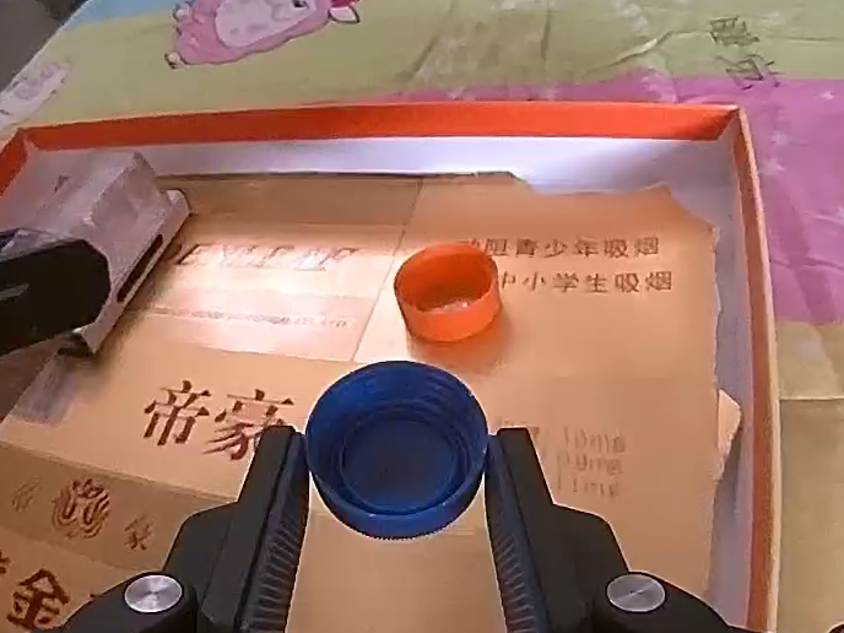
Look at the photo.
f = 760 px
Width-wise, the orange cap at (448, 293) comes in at 3.0 centimetres.
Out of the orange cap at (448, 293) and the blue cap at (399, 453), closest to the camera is the blue cap.
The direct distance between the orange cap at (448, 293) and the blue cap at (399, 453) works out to 10.3 centimetres.
